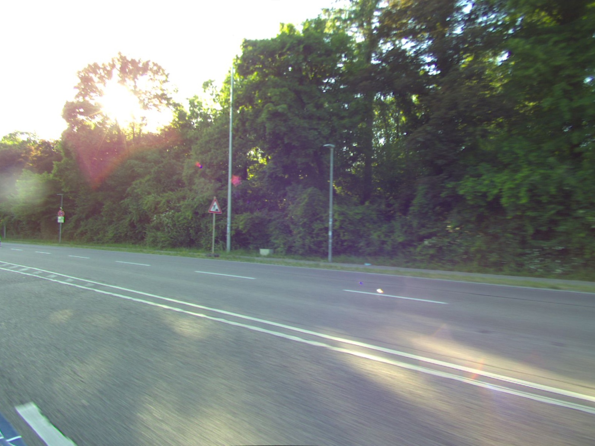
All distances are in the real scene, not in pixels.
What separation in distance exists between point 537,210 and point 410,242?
4.85 meters

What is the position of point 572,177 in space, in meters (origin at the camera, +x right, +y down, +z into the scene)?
(8.85, -1.44, 12.44)

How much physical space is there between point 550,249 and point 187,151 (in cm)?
3062

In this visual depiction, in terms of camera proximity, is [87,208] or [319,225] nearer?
[319,225]

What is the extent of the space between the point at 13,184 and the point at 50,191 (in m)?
19.3

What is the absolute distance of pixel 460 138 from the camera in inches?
586

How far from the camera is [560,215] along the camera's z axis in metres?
13.0

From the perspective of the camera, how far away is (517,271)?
1298cm

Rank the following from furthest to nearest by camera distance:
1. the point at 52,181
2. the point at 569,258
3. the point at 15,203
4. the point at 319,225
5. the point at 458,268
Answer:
the point at 15,203
the point at 52,181
the point at 319,225
the point at 458,268
the point at 569,258

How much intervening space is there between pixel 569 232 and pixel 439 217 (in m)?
4.70

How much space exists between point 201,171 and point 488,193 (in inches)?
789

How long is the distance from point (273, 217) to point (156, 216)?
10988 millimetres

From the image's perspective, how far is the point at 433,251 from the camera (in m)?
15.1

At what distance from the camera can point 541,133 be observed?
15626 mm

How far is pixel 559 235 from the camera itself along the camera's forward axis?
1289 centimetres

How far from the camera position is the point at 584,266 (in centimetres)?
1222

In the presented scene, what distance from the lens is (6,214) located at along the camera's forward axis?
5379 cm

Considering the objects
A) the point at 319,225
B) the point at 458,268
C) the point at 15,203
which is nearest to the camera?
the point at 458,268

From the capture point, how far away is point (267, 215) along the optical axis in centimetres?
2331

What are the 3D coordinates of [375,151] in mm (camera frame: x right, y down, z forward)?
(6394, -5773, 31177)

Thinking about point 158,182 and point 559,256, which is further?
point 158,182

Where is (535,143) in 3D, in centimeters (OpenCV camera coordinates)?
(934, -304, 1514)

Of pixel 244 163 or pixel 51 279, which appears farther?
pixel 244 163
